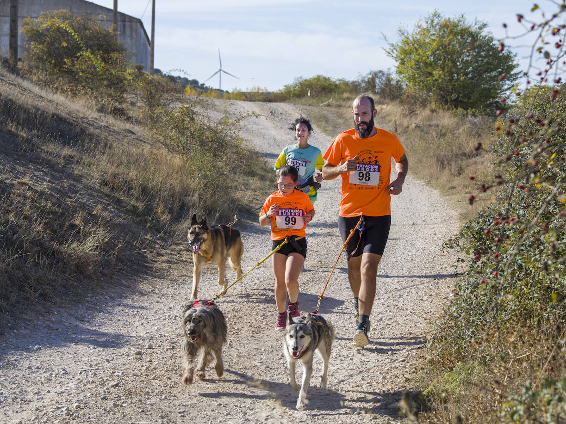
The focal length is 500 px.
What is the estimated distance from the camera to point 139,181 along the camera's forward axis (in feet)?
35.3

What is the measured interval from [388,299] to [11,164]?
23.1ft

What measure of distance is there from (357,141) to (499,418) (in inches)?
120

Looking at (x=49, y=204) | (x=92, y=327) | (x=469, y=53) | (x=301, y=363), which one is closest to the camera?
(x=301, y=363)

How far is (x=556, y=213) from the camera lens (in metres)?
3.91

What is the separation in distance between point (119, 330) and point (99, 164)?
592cm

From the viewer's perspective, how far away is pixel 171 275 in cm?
812

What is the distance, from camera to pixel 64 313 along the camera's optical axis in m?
6.09

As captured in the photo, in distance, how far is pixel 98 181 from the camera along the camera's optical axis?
10091 mm

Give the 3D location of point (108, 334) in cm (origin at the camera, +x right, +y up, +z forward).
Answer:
(-198, -139, 570)

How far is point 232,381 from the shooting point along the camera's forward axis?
4.70 metres

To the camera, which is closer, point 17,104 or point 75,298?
point 75,298

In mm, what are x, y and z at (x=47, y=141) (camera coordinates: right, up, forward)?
(-5237, 1578, 11156)

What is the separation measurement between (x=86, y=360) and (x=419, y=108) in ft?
82.2

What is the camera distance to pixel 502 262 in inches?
139

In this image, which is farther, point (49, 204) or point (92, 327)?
point (49, 204)

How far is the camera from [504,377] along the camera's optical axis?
11.2ft

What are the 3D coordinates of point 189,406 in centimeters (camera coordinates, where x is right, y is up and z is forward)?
(-78, -163, 418)

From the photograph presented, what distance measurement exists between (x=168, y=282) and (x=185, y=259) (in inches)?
46.2

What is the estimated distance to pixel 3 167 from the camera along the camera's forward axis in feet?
28.5

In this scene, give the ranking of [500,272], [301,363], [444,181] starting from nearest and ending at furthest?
[500,272] → [301,363] → [444,181]

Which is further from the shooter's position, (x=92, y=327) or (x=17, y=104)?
(x=17, y=104)

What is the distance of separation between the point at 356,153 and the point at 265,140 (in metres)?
20.1
